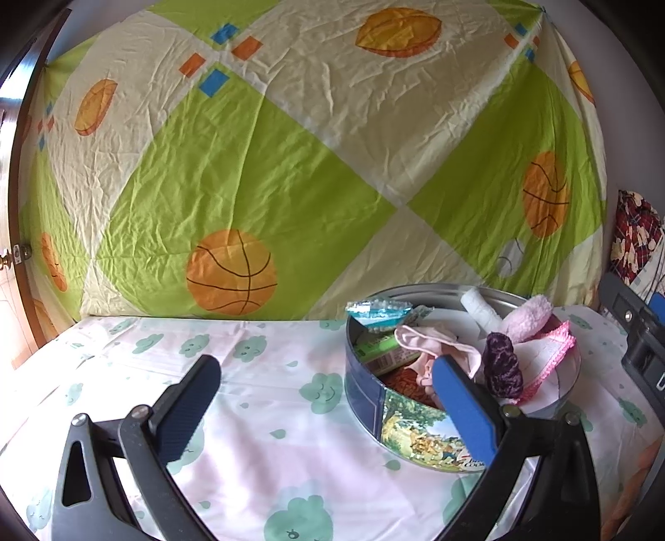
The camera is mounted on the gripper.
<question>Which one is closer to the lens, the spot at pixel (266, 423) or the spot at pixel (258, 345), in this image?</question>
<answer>the spot at pixel (266, 423)</answer>
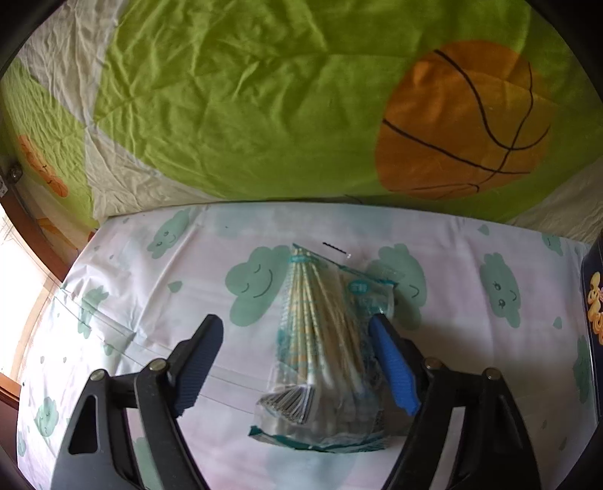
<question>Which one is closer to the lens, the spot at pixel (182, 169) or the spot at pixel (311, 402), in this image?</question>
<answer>the spot at pixel (311, 402)</answer>
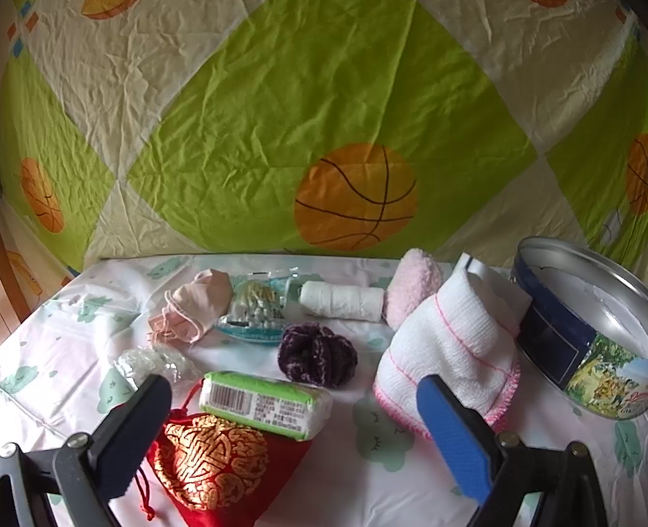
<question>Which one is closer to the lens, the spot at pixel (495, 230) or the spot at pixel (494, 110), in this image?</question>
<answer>the spot at pixel (494, 110)</answer>
